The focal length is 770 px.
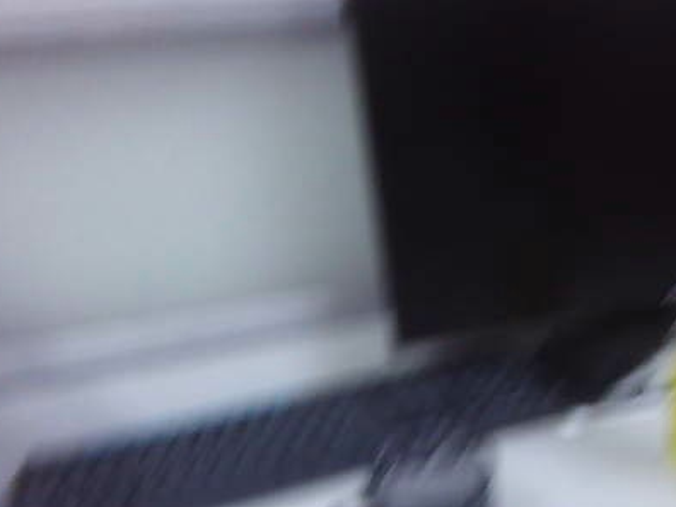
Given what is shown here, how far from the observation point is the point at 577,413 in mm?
631

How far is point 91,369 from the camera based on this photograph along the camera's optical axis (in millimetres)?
662

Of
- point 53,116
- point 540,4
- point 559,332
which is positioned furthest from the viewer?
point 559,332

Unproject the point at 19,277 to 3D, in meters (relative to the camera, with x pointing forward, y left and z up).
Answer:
(0.648, 0.249, -0.020)

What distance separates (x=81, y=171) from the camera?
0.638m

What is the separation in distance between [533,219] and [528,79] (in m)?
0.109

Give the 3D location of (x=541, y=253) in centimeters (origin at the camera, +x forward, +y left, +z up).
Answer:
(62.4, -16.7, 0.0)

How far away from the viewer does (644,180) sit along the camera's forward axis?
0.621 m

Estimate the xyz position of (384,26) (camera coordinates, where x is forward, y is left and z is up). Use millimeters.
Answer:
(546, -33, 156)

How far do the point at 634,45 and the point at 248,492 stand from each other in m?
0.446

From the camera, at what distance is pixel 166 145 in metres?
0.650

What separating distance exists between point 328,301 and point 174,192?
162mm

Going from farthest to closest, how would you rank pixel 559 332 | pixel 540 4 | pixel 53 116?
pixel 559 332, pixel 53 116, pixel 540 4

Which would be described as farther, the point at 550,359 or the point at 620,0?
the point at 550,359

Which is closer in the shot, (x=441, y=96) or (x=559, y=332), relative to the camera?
(x=441, y=96)

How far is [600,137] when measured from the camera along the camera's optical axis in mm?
602

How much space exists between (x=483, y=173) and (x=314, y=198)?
0.167 meters

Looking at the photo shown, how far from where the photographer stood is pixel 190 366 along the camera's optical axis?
68.5cm

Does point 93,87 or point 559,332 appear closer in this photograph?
point 93,87

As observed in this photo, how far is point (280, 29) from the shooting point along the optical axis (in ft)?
2.132

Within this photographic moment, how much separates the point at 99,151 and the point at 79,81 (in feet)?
0.175

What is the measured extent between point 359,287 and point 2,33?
1.111 ft

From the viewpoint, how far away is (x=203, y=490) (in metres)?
0.568
